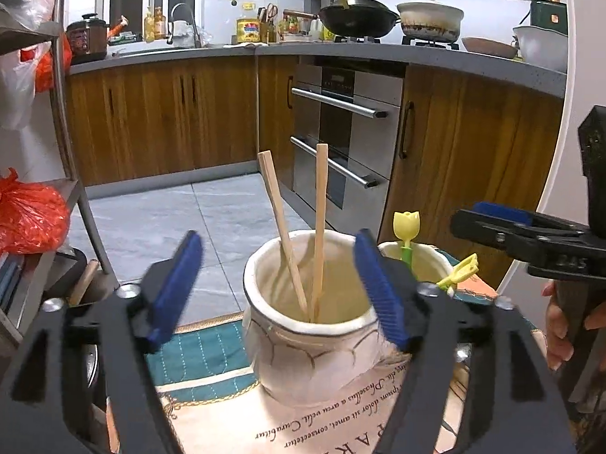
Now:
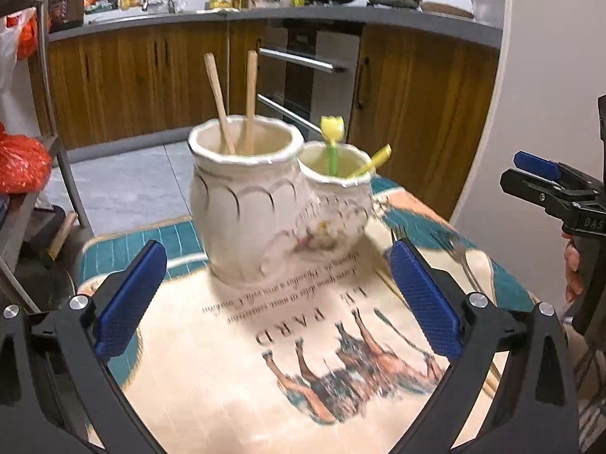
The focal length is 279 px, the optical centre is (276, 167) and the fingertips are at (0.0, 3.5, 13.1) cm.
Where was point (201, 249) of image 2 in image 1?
[249, 363]
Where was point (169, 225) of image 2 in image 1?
[209, 327]
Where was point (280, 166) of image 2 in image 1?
[369, 325]
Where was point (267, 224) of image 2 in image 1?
[344, 376]
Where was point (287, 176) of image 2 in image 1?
[373, 327]
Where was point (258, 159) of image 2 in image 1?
[344, 327]
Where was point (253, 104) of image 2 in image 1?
[323, 212]
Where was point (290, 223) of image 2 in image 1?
[367, 365]
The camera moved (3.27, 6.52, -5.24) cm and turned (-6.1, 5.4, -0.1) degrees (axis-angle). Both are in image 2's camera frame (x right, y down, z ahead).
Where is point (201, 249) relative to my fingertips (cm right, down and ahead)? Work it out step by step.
Match in image 1: (249, 363)
Lens distortion: too large to triangulate
Depth by eye: about 26.9 cm
Right of the camera: about -7.7 cm
Down from the camera: about 8.4 cm
Offset = (right, down, depth) - fingertips = (-7.7, 8.4, 26.9) - (0.0, 3.5, 13.1) = (-7.7, 4.9, 13.8) cm
Between the fingers? no
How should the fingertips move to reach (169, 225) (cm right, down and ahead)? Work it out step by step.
Match in image 1: (209, 327)
Lens distortion: too large to triangulate
Depth by eye: about 29.3 cm
Right of the camera: about -12.1 cm
Down from the camera: about 6.6 cm
Offset = (right, down, depth) - fingertips = (-12.1, 6.6, 29.3) - (0.0, 3.5, 13.1) = (-12.1, 3.1, 16.2) cm
Between the fingers? no
